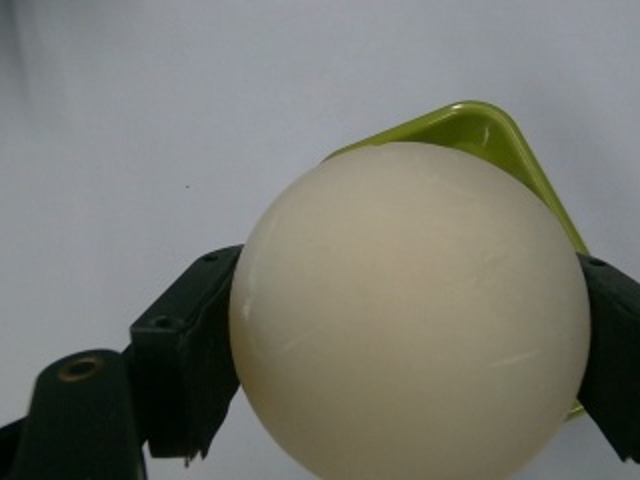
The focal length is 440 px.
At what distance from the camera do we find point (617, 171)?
0.195m

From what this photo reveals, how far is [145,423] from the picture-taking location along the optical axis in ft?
0.229

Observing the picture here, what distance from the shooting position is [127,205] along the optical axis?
0.244 meters

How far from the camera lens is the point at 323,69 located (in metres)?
0.243

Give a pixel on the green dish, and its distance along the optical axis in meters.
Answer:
(491,131), 0.179 meters

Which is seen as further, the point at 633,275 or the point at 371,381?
the point at 633,275

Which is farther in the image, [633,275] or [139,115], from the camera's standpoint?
[139,115]

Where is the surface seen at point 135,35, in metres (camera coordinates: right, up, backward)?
(-0.114, 0.127, -0.278)

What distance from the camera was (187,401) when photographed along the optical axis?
0.068 m

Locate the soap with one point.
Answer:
(411,309)

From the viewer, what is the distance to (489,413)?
0.222 ft

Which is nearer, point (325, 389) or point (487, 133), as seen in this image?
point (325, 389)

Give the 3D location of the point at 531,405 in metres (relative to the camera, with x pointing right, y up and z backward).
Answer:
(0.035, -0.027, -0.069)

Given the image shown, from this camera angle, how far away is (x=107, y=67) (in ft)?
0.901

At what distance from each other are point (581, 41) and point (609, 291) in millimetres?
202

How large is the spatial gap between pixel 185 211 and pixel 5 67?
16.9 centimetres

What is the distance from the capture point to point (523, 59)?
22.0 centimetres

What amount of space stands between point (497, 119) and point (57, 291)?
0.233 meters

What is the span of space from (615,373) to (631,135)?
179mm
